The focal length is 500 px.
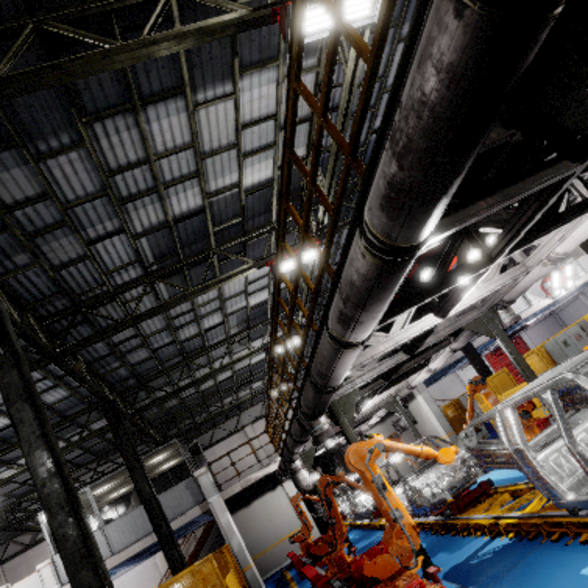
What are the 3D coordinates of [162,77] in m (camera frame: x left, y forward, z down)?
(2.20, 8.67, -3.69)

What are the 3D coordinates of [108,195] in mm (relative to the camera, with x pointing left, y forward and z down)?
(3751, 10463, -2006)

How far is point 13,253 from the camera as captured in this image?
10.5 metres

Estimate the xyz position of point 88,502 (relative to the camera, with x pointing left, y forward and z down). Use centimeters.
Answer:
(955, 2408, 977)

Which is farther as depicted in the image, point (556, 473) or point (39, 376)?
point (39, 376)

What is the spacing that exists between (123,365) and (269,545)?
12.4m

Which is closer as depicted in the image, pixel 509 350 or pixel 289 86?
pixel 289 86

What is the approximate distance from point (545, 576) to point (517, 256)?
5.25 m

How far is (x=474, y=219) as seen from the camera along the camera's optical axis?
4231 millimetres

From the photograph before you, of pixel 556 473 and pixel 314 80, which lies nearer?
pixel 556 473

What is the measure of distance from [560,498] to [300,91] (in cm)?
544

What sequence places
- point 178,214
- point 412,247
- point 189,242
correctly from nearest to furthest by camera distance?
point 412,247
point 178,214
point 189,242

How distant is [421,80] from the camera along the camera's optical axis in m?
2.30

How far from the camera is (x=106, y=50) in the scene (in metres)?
6.65

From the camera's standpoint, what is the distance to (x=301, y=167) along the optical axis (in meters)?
5.56

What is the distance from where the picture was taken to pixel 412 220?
3110 mm

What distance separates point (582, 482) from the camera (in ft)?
19.9

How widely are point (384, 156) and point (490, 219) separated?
3728mm

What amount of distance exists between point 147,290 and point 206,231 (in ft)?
8.68

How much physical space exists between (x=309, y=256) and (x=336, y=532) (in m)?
7.23

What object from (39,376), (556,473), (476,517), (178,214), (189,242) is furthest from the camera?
(39,376)

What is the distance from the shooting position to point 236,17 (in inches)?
280

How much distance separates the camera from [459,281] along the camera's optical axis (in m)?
6.22
